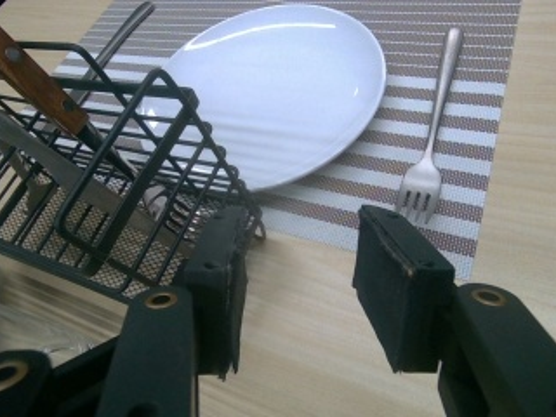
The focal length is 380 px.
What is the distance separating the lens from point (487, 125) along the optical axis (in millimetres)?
255

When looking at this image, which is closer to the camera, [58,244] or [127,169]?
[127,169]

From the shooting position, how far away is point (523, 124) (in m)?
0.250

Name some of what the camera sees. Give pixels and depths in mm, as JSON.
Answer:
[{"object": "fork", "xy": [428, 141], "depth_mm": 254}]

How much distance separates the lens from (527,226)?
0.712 ft

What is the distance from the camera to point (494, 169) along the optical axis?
239 millimetres

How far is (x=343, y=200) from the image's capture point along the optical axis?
0.827 ft

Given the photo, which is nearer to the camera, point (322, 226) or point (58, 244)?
point (322, 226)

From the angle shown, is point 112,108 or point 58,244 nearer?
point 58,244

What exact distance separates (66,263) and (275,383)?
0.184 metres

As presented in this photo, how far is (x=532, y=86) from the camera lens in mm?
263

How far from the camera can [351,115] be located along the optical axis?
0.904 ft

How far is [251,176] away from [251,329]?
105 millimetres

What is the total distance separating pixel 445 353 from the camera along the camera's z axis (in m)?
0.072

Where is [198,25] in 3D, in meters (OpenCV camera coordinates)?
(-0.084, -0.194, 0.395)

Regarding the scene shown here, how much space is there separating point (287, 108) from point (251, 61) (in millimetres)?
71

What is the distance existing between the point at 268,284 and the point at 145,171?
0.128 meters

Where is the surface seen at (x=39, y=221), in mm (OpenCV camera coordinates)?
(-199, 11, 307)
